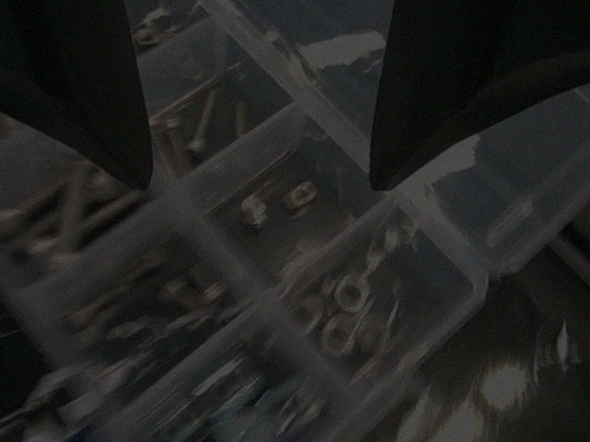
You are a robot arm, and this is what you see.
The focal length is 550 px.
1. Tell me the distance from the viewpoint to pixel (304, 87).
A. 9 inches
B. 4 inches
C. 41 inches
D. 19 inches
A
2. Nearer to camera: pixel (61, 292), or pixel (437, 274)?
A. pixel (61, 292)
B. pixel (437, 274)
A
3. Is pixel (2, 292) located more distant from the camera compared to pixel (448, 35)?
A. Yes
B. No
A
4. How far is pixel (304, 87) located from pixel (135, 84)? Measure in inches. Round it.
4 inches
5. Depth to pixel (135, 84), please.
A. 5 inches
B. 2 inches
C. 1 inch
A
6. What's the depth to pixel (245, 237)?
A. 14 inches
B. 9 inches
B
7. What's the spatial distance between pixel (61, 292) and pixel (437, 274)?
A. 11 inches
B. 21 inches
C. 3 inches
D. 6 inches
D
